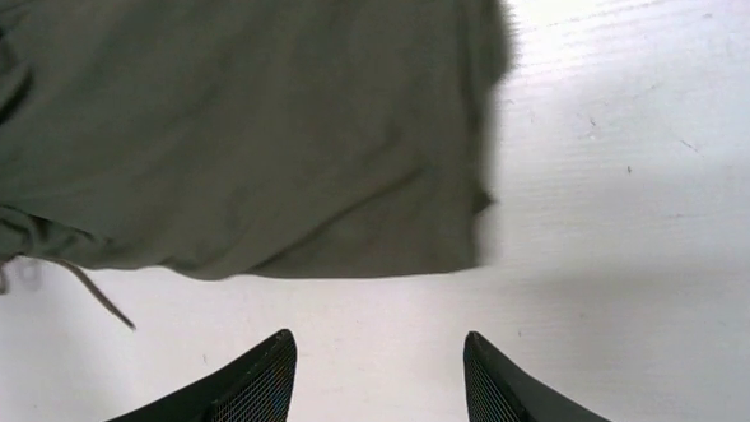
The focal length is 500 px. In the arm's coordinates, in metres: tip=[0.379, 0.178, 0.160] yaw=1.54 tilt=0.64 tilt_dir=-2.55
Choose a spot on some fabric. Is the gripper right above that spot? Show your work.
Fabric: pixel (210, 125)
Where the gripper would land: (495, 225)
Offset right in the image ≈ -0.174 m
Offset up in the image ≈ 0.049 m
Image right, in the arm's axes = (cos(yaw), sin(yaw)) = (cos(1.54), sin(1.54)) = (0.031, 1.000)
Image up, in the arm's axes = (-sin(yaw), cos(yaw)) = (-1.000, 0.031)
Move = offset right × image right + offset up × image up = -0.174 × (0.031, 1.000) + 0.049 × (-1.000, 0.031) = (-0.054, -0.172) m
Goal = tip + move = (0.379, 0.178) + (-0.054, -0.172) = (0.325, 0.006) m
Distance to move = √((-0.054)² + (-0.172)²) = 0.180 m
Lined up (within 0.02 m)? 0.180 ≥ 0.02, so no
